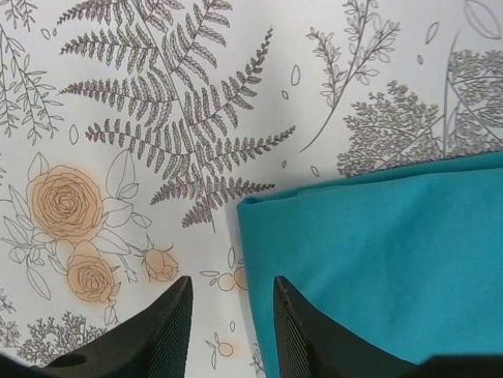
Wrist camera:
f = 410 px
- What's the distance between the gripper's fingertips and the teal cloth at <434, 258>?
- about 9.1 cm
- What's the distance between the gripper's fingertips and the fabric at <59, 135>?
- about 11.8 cm
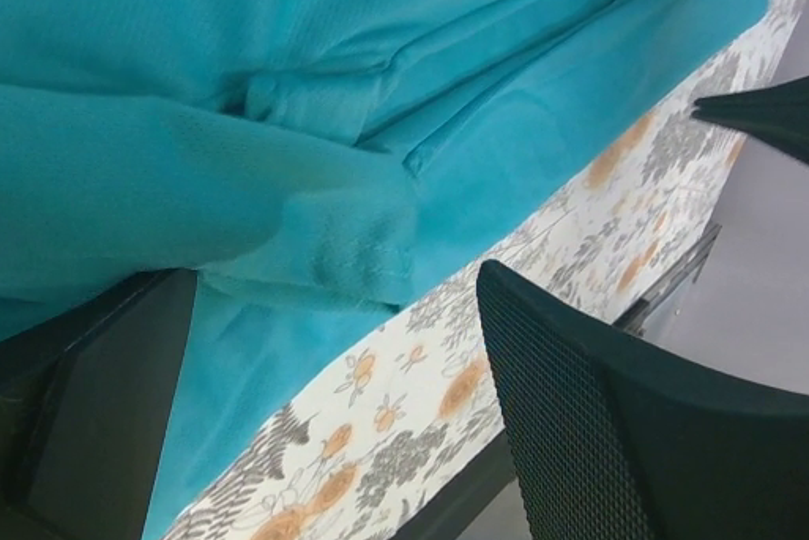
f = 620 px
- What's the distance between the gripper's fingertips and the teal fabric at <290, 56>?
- about 5.7 cm
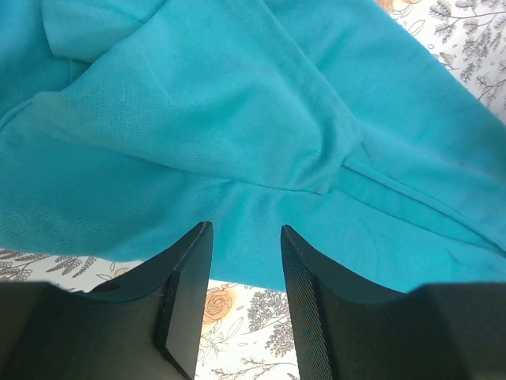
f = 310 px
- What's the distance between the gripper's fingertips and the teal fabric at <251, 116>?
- about 8.0 cm
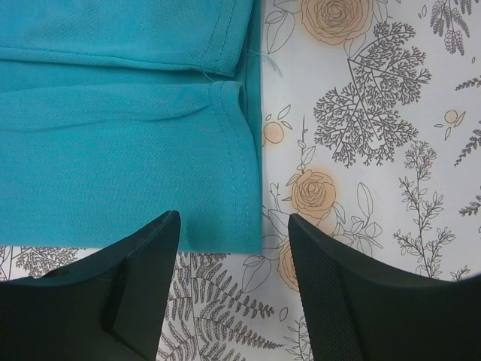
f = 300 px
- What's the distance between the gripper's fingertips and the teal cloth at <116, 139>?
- about 8.2 cm
